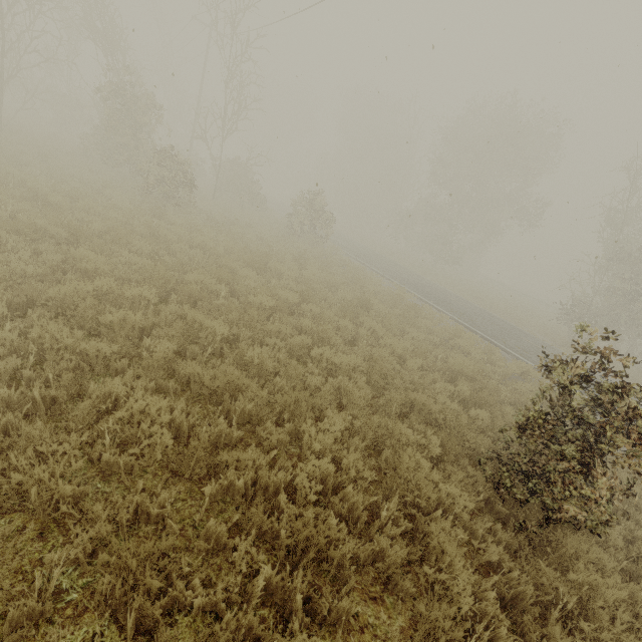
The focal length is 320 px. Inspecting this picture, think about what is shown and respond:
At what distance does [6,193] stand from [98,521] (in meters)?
10.7

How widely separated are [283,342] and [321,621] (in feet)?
14.8

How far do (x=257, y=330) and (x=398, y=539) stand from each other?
172 inches

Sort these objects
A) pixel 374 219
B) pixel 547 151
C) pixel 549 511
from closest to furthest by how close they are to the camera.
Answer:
pixel 549 511 < pixel 547 151 < pixel 374 219

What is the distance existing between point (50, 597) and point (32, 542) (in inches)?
17.0

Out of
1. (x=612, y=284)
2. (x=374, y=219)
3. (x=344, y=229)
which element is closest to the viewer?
(x=612, y=284)

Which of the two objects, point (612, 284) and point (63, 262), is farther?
point (612, 284)

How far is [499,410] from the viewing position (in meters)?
7.87

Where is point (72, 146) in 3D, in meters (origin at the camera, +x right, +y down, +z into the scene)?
(-14.24, -9.98, 18.41)

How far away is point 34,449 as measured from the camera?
10.4 ft

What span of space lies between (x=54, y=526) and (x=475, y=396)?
749 cm

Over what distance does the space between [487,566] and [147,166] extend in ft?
57.9

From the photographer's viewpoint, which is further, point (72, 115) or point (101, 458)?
point (72, 115)

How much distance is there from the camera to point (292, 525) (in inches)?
123

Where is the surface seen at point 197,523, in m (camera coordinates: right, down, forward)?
(-1.26, 2.06, 3.27)

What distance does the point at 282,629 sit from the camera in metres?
2.79

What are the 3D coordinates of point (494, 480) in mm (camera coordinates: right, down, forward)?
(2620, 2422, 4859)

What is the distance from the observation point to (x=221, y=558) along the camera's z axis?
3109 millimetres

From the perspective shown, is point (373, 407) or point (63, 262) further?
point (63, 262)

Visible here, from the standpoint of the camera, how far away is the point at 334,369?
6.77m

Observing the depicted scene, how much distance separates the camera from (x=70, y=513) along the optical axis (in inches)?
118

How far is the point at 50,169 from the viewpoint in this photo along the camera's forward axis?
13656mm
